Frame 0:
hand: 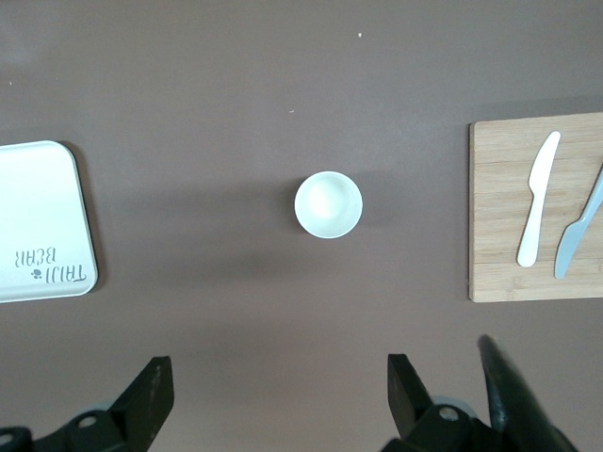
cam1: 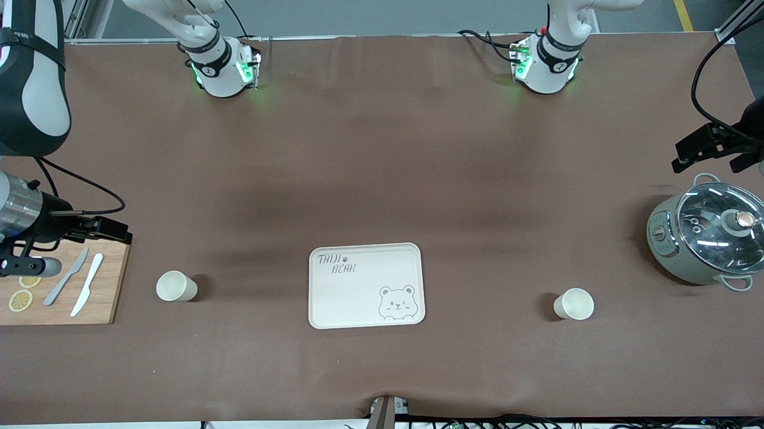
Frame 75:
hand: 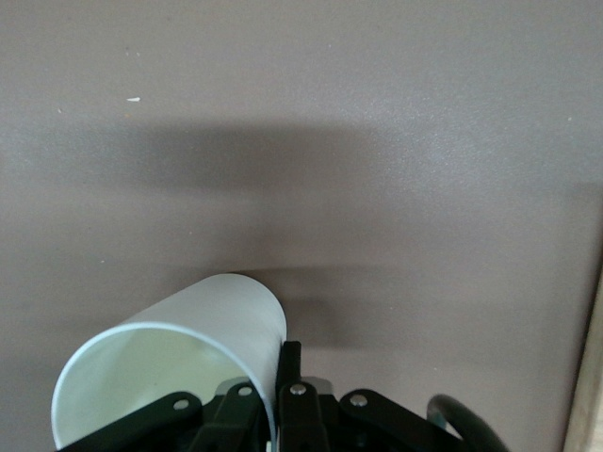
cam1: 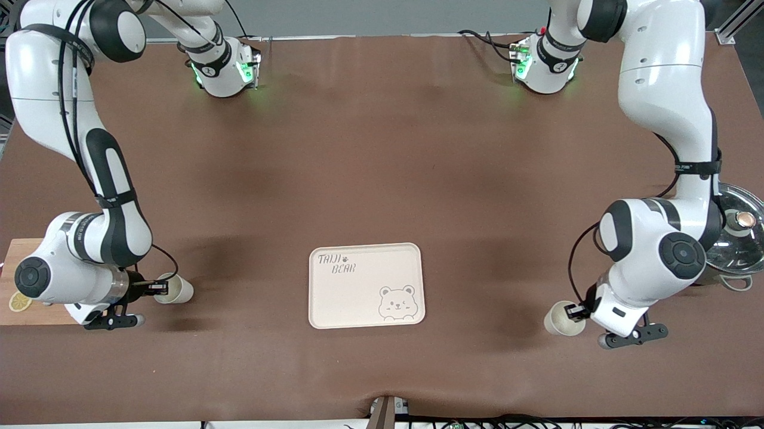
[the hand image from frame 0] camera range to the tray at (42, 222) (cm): 51
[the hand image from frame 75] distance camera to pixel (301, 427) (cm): 9
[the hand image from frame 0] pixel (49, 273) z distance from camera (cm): 53
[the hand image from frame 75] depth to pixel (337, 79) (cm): 16
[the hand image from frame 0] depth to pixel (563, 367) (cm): 51
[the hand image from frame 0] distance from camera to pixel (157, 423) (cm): 13
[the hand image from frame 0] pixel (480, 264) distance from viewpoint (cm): 48
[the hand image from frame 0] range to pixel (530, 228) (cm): 47
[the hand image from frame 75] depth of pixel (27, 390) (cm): 21
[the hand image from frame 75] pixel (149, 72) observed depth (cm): 17
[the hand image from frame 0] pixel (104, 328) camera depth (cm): 54
